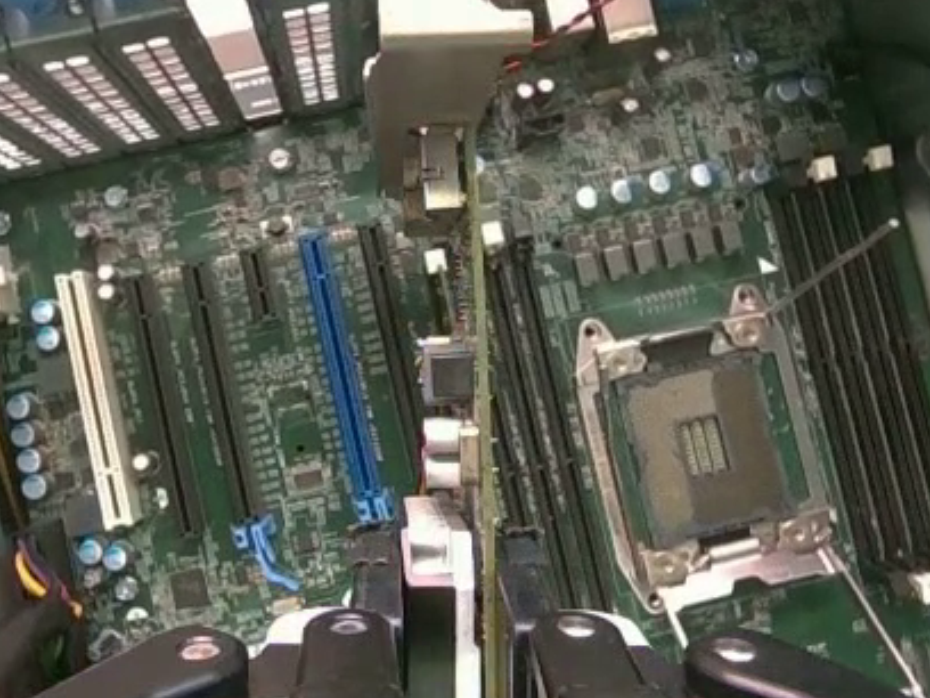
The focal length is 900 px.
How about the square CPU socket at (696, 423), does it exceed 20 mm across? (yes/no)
Yes.
